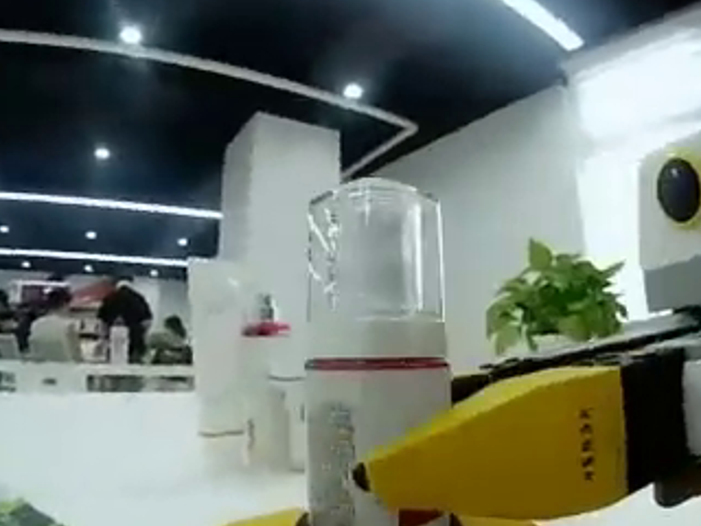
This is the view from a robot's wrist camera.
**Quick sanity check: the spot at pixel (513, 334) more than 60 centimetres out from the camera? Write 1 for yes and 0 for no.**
1

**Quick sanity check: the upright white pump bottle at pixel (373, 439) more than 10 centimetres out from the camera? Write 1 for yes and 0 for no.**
0

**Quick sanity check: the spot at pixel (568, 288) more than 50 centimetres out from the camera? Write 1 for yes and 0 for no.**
1

